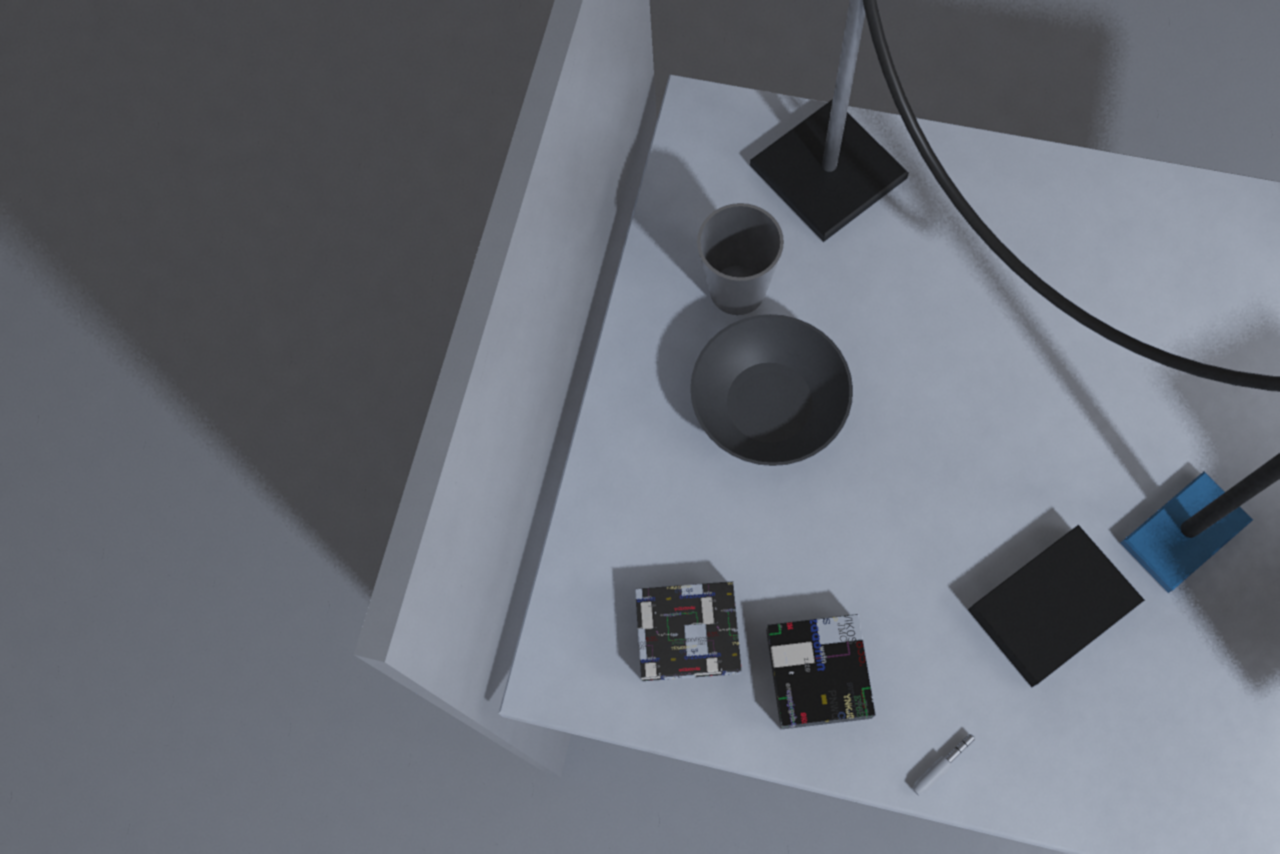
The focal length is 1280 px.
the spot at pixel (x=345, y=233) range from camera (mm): 2016
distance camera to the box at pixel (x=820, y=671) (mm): 1044
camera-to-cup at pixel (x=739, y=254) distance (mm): 1177
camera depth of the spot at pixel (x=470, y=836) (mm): 1710
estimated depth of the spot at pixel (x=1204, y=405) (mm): 1132
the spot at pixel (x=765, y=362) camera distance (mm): 1160
